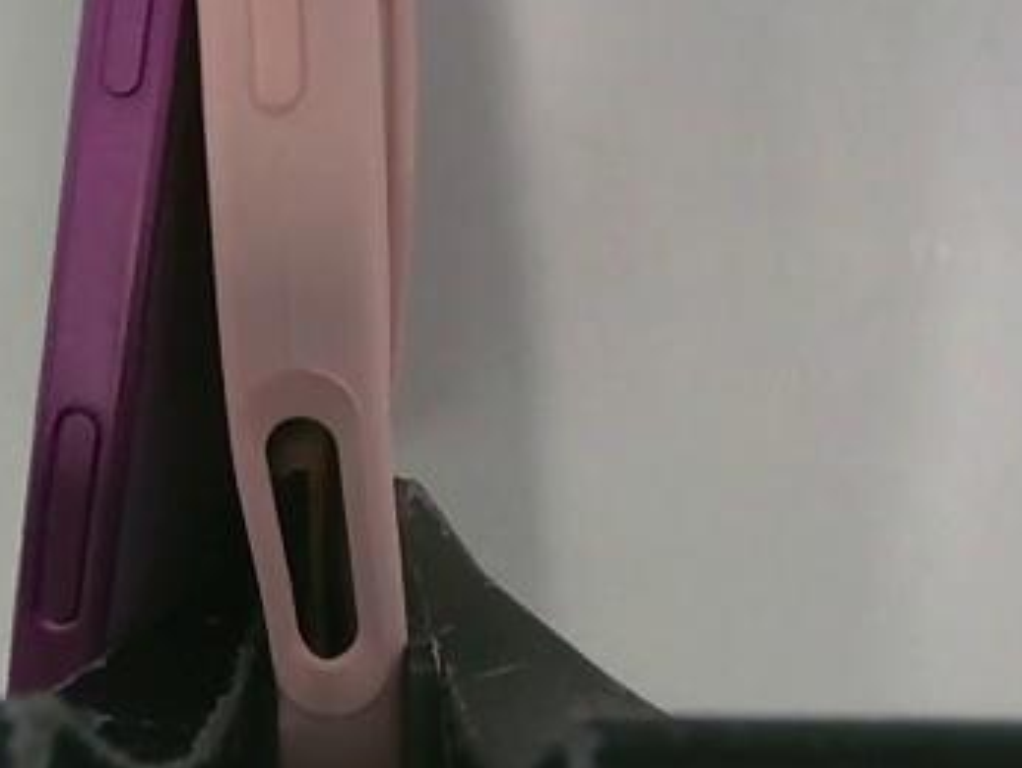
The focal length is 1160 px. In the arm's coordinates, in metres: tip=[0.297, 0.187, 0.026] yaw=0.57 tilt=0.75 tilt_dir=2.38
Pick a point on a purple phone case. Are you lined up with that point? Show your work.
Purple phone case: at (122, 412)
Going straight down, the gripper lands at: (369, 480)
Error right in the picture ≈ -0.005 m
Error up in the picture ≈ 0.023 m
Picture right, in the arm's axes = (cos(yaw), sin(yaw)) = (cos(0.57), sin(0.57)) = (0.842, 0.540)
Picture up, in the arm's axes = (-sin(yaw), cos(yaw)) = (-0.540, 0.842)
Move = error right · picture right + error up · picture up = -0.005 · (0.842, 0.540) + 0.023 · (-0.540, 0.842) = (-0.017, 0.017) m
New position = tip + move = (0.297, 0.187) + (-0.017, 0.017) = (0.280, 0.204) m
Distance to move = √((-0.017)² + 0.017²) = 0.024 m
Lined up (within 0.02 m)? 0.024 ≥ 0.02, so no
